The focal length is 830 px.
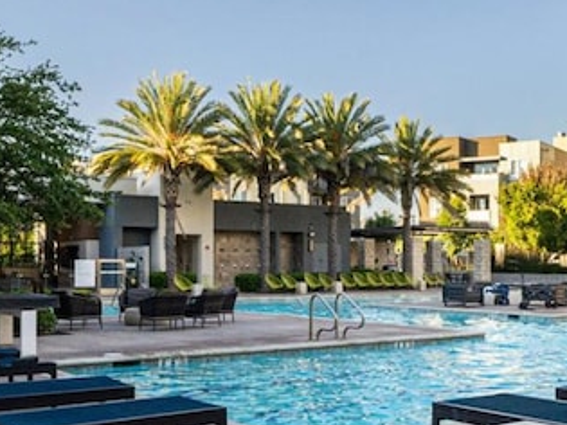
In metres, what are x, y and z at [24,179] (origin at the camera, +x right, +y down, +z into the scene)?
(-5.10, -0.64, 17.03)

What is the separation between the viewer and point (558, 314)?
22892 millimetres

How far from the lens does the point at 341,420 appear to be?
9508 millimetres

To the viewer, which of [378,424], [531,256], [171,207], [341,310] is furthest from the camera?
[531,256]

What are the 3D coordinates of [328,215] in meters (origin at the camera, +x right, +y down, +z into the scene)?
(2.32, 0.15, 42.16)

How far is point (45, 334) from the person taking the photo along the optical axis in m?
17.6

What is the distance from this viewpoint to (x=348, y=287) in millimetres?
40644

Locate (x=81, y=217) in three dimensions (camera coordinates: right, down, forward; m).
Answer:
(-4.36, 0.12, 18.58)

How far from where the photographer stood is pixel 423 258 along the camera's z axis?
48.7 m

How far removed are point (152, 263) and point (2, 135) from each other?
24523 mm

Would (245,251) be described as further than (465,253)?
No

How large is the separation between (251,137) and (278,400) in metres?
27.9

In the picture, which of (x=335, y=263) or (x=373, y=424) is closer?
(x=373, y=424)

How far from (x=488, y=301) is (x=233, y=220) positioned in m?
18.0

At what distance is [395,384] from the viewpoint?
11923 mm

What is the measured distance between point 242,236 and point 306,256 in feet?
12.6

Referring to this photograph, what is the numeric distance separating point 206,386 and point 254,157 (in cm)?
2696

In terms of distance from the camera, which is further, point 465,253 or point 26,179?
point 465,253

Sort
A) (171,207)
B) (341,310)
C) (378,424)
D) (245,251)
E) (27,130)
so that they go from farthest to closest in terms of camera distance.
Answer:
(245,251)
(171,207)
(341,310)
(27,130)
(378,424)

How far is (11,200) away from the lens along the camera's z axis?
17.2 meters

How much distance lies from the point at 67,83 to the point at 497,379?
11.0 meters

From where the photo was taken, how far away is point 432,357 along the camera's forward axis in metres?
14.8

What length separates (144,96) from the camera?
36.0 metres
